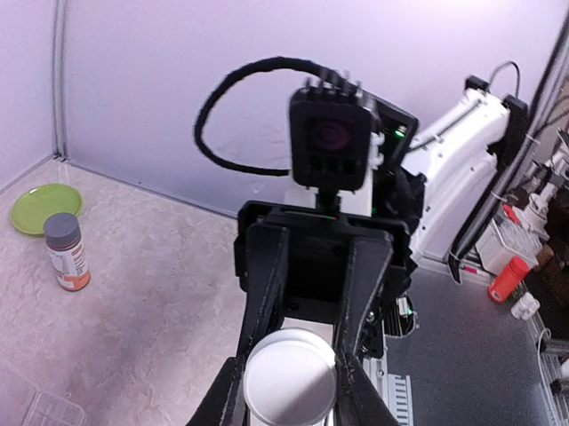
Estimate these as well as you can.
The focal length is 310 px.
What's the z-distance of the containers seen at [52, 414] from the camera (millimeters)? Use a full sentence. Answer: The distance between the camera and the containers seen at [52, 414] comes out to 237mm.
What's the z-distance of the round white cap seen at [291, 381] from the camera (millimeters)? Use a full sentence. Answer: The distance between the camera and the round white cap seen at [291, 381] comes out to 80mm.
What's the z-distance of point [234, 347] from the camera (millimeters)? Use a full sentence. Answer: The distance between the camera and point [234, 347] comes out to 395mm.
What's the z-distance of point [519, 15] from the camera (millimeters)? Use a full sentence. Answer: The distance between the camera and point [519, 15] comes out to 382mm.
What's the z-distance of point [327, 253] from the camera (millimeters)? Use a full sentence. Answer: The distance between the camera and point [327, 253] comes out to 163mm.
What's the z-distance of point [60, 195] from the camera (millimeters)? Use a full sentence. Answer: The distance between the camera and point [60, 195] comes out to 508mm.
From point [60, 195], how far is the containers seen at [52, 414] (millimeters)? Tell me briefly. Answer: Straight-line distance, point [60, 195] to the containers seen at [52, 414]: 417mm.
